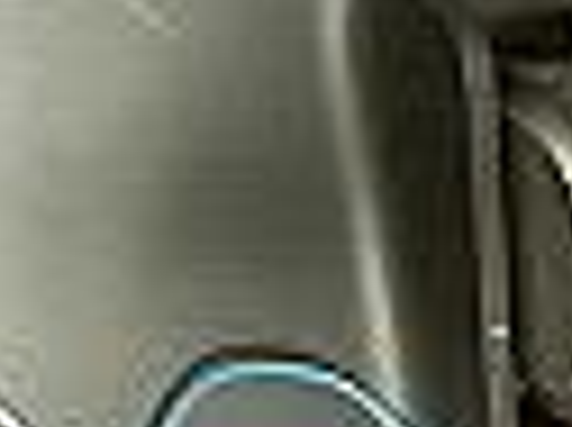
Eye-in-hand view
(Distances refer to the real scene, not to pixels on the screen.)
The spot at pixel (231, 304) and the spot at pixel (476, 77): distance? 0.118 m
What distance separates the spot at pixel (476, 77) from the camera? 0.263 m
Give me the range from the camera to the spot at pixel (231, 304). 0.296 m
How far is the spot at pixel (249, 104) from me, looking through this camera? 0.291 m
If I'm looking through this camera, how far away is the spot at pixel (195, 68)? 0.285 m
